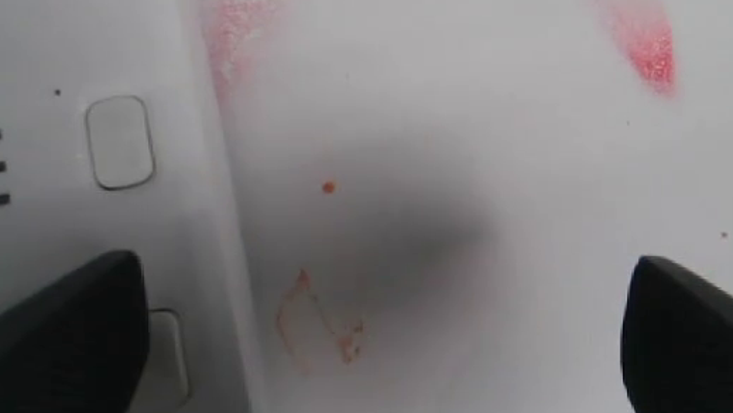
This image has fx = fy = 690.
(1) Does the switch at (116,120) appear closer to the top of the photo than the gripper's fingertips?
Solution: yes
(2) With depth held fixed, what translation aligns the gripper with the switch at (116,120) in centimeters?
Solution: left by 5.3 / up by 3.0
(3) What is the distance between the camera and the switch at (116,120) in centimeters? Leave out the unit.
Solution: 13.8
